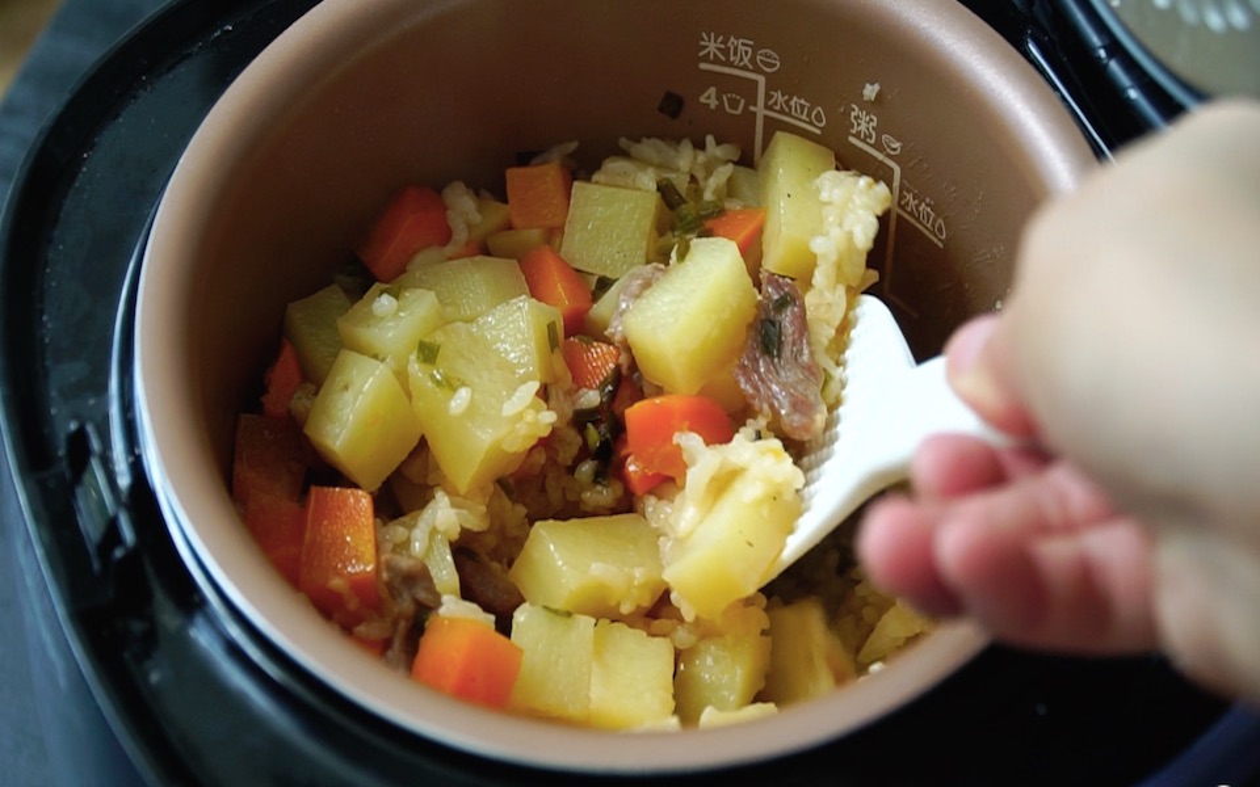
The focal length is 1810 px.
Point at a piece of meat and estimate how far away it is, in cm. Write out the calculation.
Pixel: (782, 362)
Edges: (768, 272), (794, 438)
Apparent size = sqrt((794 - 768)^2 + (438 - 272)^2) = 168 px
Real size ≈ 3.6 cm
Depth = focal length * real size / apparent size = 1810 * 3.6 / 168 = 38.8 cm
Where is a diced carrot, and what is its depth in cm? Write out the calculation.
Pixel: (340, 554)
Edges: (335, 487), (345, 627)
Apparent size = sqrt((345 - 335)^2 + (627 - 487)^2) = 140 px
Real size ≈ 2.9 cm
Depth = focal length * real size / apparent size = 1810 * 2.9 / 140 = 37.5 cm
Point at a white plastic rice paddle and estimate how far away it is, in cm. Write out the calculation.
Pixel: (874, 426)
Edges: (769, 579), (908, 345)
Apparent size = sqrt((908 - 769)^2 + (579 - 345)^2) = 272 px
Real size ≈ 5.4 cm
Depth = focal length * real size / apparent size = 1810 * 5.4 / 272 = 35.9 cm
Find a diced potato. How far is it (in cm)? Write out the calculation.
Pixel: (729, 521)
Edges: (689, 618), (761, 440)
Apparent size = sqrt((761 - 689)^2 + (618 - 440)^2) = 192 px
Real size ≈ 3.9 cm
Depth = focal length * real size / apparent size = 1810 * 3.9 / 192 = 36.8 cm
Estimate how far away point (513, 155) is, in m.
0.431
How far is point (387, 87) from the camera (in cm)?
39.4
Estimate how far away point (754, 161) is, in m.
0.432
